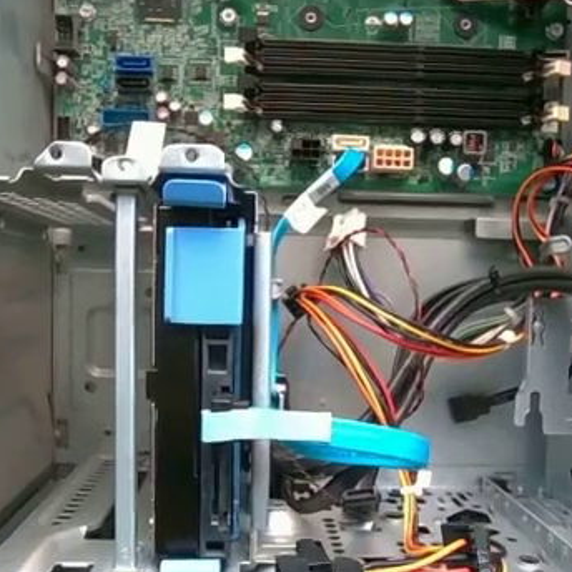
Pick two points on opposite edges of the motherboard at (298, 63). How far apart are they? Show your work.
Real size ~ 23.1 cm
Edge pixels: (54, 63), (561, 63)
Size in the image = 561 - 54 = 507 px
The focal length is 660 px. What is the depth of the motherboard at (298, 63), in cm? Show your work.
Depth = focal length * real size / size in the image = 660 * 23.1 / 507 = 30.1 cm
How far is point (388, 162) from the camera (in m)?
0.312
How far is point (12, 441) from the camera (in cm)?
26.1
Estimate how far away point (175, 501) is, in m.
0.187
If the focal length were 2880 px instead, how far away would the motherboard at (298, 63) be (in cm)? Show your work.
Depth = focal length * real size / size in the image = 2880 * 23.1 / 507 = 131.2 cm
